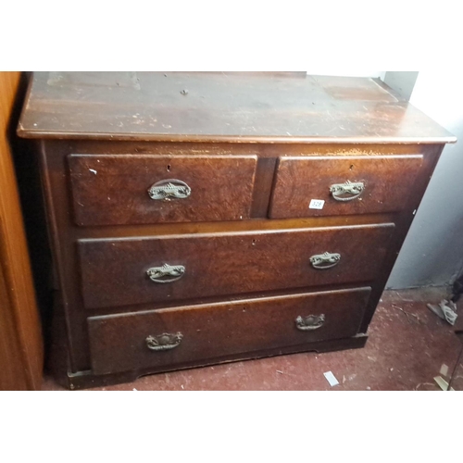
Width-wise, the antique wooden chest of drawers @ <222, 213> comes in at 1.0 meters.
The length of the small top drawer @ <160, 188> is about 0.5 meters.
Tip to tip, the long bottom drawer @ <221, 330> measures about 0.8 meters.
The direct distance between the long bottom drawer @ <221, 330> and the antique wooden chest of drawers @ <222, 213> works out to 0.4 meters.
